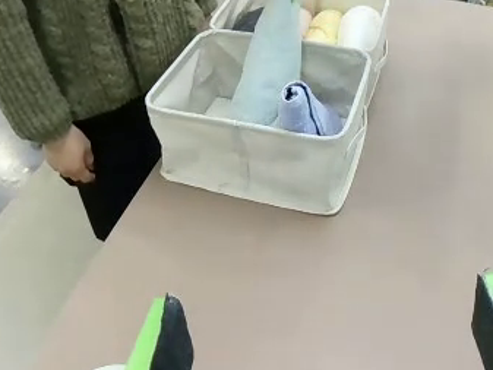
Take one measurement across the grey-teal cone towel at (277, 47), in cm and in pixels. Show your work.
Actual size: about 7.7 cm
Endpoints: (250, 39), (302, 55)
Size in pixels = sqrt((302 - 250)^2 + (55 - 39)^2) = 54 px
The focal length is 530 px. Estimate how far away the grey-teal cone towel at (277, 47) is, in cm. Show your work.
Depth = focal length * actual size / size in pixels = 530 * 7.7 / 54 = 75.6 cm
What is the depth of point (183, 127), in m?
0.699
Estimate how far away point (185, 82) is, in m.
0.806
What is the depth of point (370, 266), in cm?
66.0
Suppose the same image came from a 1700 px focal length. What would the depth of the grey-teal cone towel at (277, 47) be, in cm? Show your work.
Depth = focal length * actual size / size in pixels = 1700 * 7.7 / 54 = 242.4 cm
